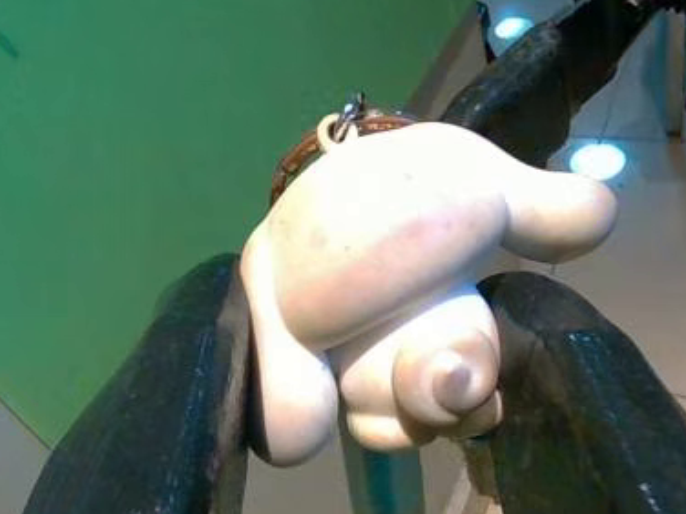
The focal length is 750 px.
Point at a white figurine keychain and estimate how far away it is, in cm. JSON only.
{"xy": [376, 241], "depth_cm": 8.2}
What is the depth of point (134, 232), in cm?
41.0
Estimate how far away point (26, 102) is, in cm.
34.6
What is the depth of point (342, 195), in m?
0.084
